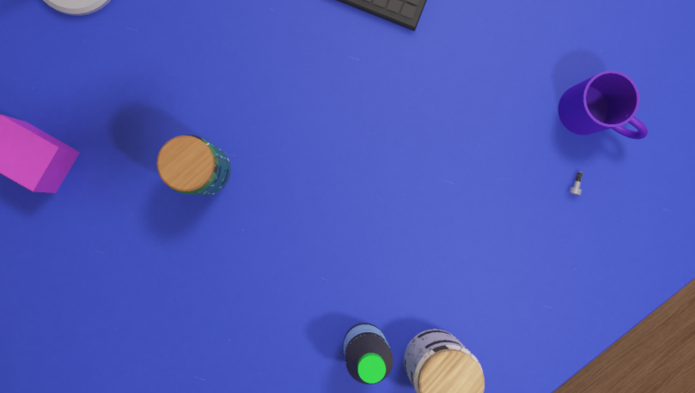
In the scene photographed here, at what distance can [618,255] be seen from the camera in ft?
2.868

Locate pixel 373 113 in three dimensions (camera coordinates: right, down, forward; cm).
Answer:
(3.4, -10.8, 86.7)

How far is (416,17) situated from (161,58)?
0.333m

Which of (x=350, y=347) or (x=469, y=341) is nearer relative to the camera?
(x=350, y=347)

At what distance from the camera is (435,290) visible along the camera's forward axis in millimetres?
865

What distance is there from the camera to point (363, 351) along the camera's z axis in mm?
746

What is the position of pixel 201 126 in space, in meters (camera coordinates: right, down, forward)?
(-0.189, -0.091, 0.859)

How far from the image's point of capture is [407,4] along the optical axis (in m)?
0.854

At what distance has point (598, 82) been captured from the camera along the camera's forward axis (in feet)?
2.777

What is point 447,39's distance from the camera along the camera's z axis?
34.32 inches

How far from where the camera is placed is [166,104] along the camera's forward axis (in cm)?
85.8

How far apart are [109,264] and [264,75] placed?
315mm

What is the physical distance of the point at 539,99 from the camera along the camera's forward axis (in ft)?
2.869

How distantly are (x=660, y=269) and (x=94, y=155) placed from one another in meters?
0.753

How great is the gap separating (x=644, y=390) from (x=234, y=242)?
120.4 cm

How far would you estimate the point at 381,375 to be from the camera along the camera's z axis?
28.51 inches

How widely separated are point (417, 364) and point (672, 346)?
43.59 inches

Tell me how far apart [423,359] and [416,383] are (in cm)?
2.9

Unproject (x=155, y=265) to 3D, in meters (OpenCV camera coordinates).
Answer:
(-0.246, 0.089, 0.853)
